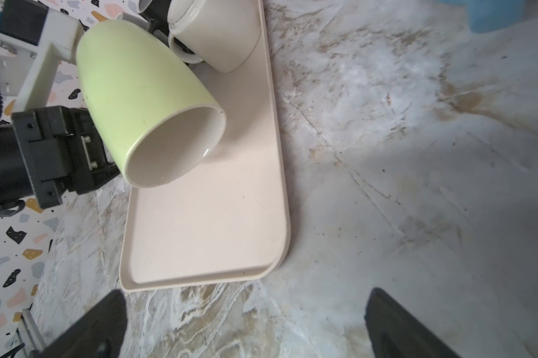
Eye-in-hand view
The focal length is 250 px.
### For pointing straight at the white mug at pixel (212, 15), is the needed shift up or down in the camera frame?
A. up
B. down
A

### Approach-axis distance from fingertips to the white mug at pixel (212, 15), please.
A. 9 in
B. 5 in
A

### How far away is the green mug at pixel (158, 117) from the hand's fingertips?
A. 4 in
B. 13 in
C. 7 in
D. 24 in
A

### The tray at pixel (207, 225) closer than 5 in to the fingertips?
A. Yes
B. No
B

